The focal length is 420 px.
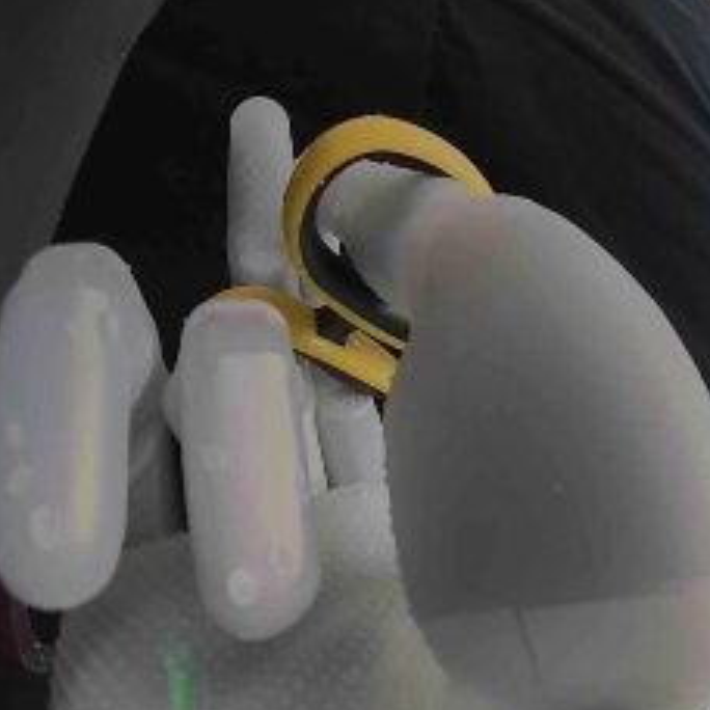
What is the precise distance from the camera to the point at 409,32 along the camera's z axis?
681 millimetres

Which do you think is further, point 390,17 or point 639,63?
point 639,63

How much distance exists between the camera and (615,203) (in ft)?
2.513

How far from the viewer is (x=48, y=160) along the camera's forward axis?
0.700 ft

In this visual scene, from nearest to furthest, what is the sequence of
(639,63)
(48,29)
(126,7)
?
1. (48,29)
2. (126,7)
3. (639,63)

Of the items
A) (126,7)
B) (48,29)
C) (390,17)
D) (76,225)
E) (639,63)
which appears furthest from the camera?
(639,63)

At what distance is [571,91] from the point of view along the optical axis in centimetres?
77.9

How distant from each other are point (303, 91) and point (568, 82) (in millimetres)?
612

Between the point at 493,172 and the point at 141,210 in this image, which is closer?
the point at 141,210

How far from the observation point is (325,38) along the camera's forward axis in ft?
2.058

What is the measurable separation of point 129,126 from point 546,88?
80.1cm

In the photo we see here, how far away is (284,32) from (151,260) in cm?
37.0

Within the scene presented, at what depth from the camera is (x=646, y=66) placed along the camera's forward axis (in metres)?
0.881

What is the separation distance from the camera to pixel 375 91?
2.103 ft

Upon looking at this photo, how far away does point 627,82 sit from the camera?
2.765 feet

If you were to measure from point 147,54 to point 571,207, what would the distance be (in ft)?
2.589

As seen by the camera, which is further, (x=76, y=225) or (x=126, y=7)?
(x=76, y=225)

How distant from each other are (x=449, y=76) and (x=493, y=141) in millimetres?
130

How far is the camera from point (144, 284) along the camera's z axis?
1.662 feet

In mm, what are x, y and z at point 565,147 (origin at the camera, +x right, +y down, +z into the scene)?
(432, -337, 748)

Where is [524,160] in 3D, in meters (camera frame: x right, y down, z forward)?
(0.320, -0.291, 0.712)

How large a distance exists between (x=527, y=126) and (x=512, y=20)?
9.31 inches

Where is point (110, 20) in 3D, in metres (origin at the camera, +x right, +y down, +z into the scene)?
(-0.172, -0.172, 0.221)
